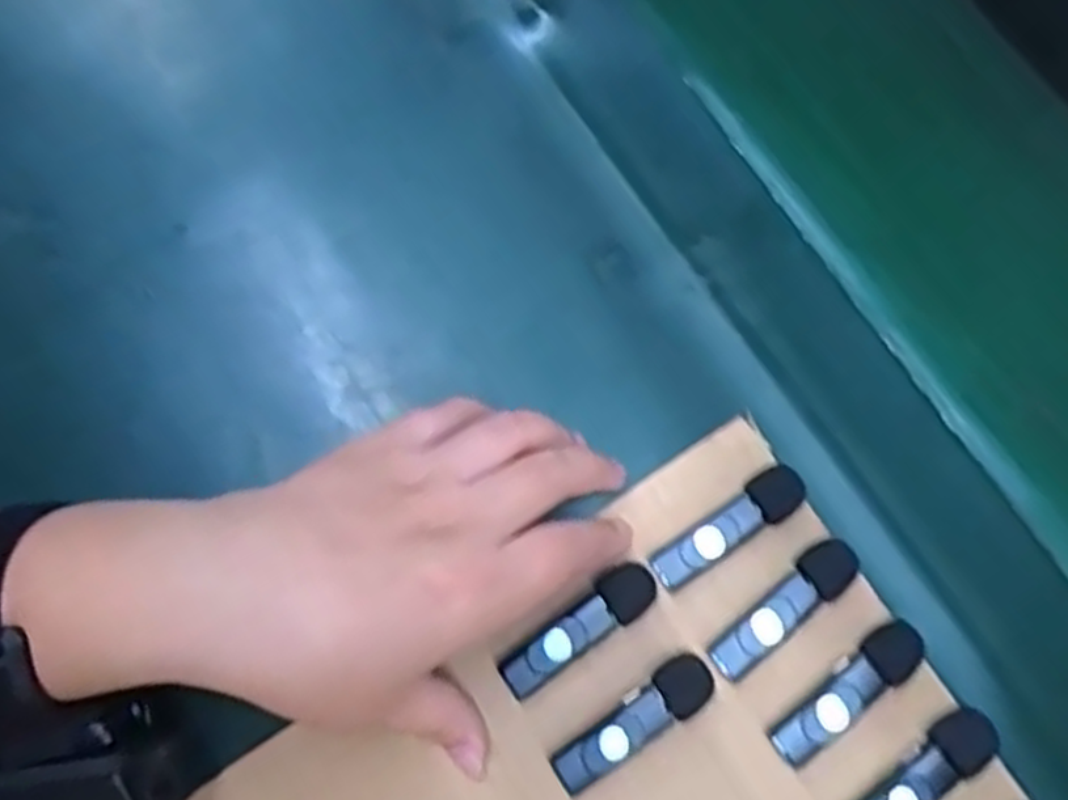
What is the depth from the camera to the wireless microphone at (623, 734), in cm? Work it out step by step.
Opposite edges: (555, 775), (708, 668)
Actual span across the line of sight ~ 6.6 cm
Apparent span = sqrt((708 - 555)**2 + (775 - 668)**2) = 187 px
Focal length ~ 940 px
Distance from the camera = focal length * actual span / apparent span = 940 * 6.6 / 187 = 33.2 cm
